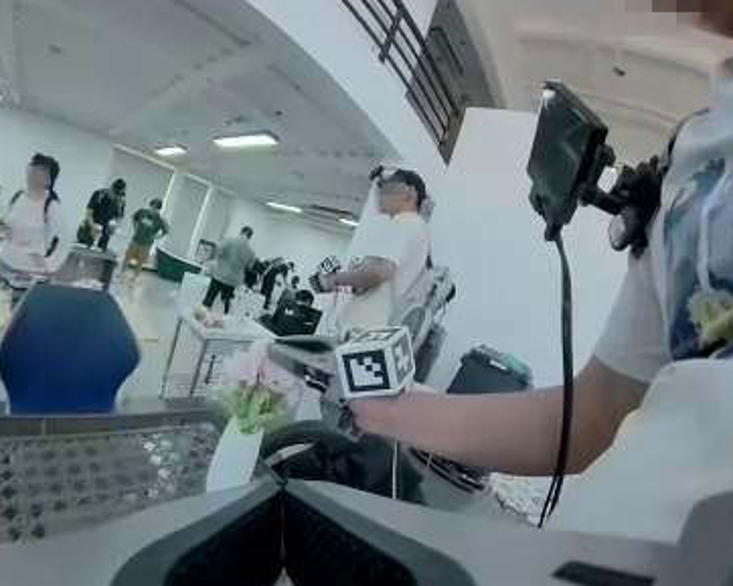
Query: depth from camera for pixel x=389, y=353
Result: Around 356 millimetres.
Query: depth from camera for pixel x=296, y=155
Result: Around 4320 millimetres.
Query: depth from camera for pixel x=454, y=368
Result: Around 3199 millimetres.
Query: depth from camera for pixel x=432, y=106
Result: Around 3381 millimetres.
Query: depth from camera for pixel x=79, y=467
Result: Around 329 millimetres.
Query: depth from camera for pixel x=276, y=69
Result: Around 2283 millimetres.
